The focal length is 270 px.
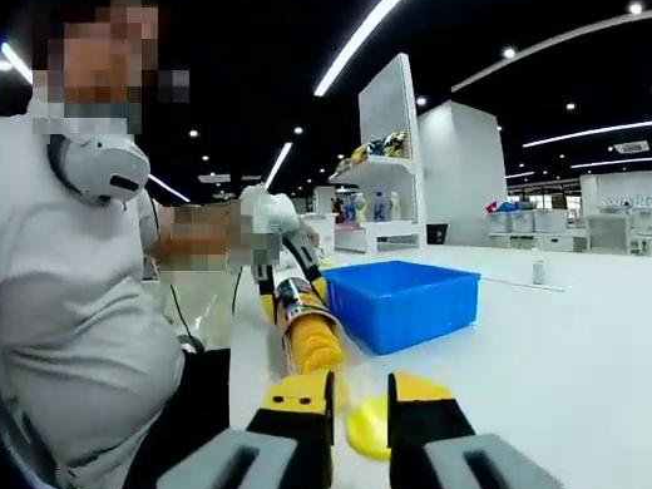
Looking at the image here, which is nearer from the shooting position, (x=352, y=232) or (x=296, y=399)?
(x=296, y=399)

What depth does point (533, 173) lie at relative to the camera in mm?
4541

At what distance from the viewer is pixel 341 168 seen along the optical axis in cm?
179.9

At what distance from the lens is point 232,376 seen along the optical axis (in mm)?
248

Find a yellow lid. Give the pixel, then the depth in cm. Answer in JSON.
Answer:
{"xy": [368, 428], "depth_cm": 15.1}

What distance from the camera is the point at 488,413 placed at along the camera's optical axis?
14.1cm

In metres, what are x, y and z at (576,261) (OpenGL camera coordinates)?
(0.790, -0.055, -0.559)

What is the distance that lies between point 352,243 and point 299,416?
144.2 centimetres

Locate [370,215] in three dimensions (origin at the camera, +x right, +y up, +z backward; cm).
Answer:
(30.3, 20.3, -178.7)

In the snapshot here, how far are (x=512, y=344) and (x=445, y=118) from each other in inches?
132.67

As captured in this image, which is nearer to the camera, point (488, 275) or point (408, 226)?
point (488, 275)

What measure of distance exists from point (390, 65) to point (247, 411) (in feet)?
6.51

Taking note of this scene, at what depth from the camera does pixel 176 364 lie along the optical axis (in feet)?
1.05

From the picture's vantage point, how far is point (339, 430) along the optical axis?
0.16 metres

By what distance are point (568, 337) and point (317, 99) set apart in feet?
12.52

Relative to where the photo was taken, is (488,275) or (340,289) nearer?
(340,289)

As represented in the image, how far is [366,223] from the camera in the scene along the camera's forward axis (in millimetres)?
1356

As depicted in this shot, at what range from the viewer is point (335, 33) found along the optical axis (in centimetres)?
199.2
